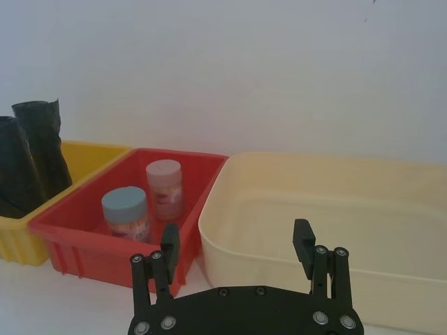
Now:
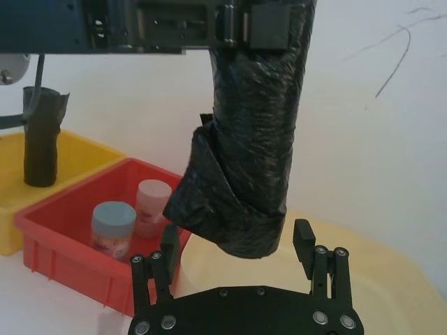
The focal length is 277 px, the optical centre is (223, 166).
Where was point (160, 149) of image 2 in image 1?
[165, 133]
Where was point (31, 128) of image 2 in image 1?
[32, 143]
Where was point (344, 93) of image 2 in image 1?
[337, 12]
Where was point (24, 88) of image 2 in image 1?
[13, 106]
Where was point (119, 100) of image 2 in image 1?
[112, 97]
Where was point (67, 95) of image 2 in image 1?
[56, 102]
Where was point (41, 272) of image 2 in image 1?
[71, 273]
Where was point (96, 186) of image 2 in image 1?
[107, 182]
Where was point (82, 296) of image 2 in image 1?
[115, 286]
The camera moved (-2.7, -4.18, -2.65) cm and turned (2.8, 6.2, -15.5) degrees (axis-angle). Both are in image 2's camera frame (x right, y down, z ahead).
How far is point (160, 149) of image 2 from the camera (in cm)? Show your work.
Same point in image 1: (165, 133)
Lens distortion: small
Corrected for the turn = (165, 133) rotated by (-2.8, -6.2, 15.5) degrees = (143, 127)
Disparity in y = 127 - 149 = -22 px
Pixels from centre = 127 - 166 = -39 px
Depth = (focal length * move down - pixels from centre * move ahead) / disparity = (277 * (-4.18) - (-39) * (-2.65)) / (-22) = (-1157.86 - 103.35) / (-22) = -1261.21 / (-22) = 57.3 cm
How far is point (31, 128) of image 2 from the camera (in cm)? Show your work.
Same point in image 1: (32, 143)
Lens distortion: small
Corrected for the turn = (32, 143) rotated by (-2.8, -6.2, 15.5) degrees = (-1, 97)
Disparity in x = -1 - 31 = -32 px
Pixels from centre = -1 - 223 = -224 px
Depth = (focal length * move right - pixels from centre * move ahead) / disparity = (277 * (-2.7) - (-224) * (-2.65)) / (-32) = (-747.9 - 593.6) / (-32) = -1341.5 / (-32) = 41.9 cm
